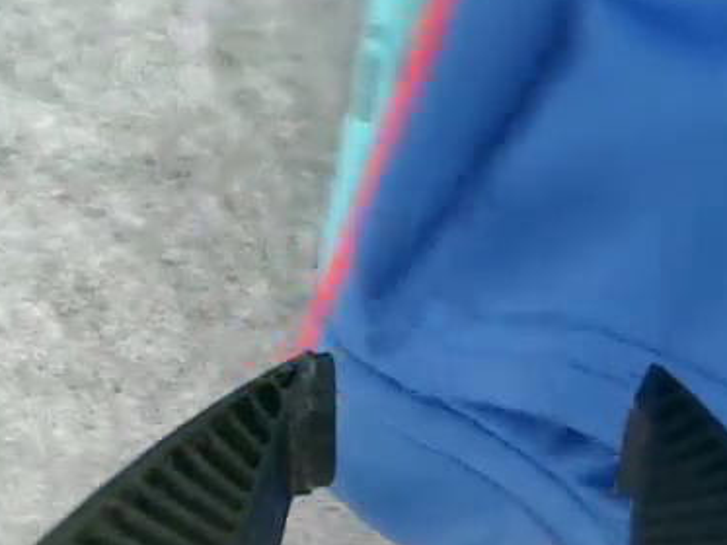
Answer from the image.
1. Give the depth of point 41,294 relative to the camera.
Roughly 19.9 centimeters.
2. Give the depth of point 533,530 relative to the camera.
Roughly 15.0 centimeters.
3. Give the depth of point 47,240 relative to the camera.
Roughly 19.2 centimeters.
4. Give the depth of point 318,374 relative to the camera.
Roughly 12.8 centimeters.
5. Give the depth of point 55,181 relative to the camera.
Roughly 18.5 centimeters.
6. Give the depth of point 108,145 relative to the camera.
Roughly 18.0 centimeters.
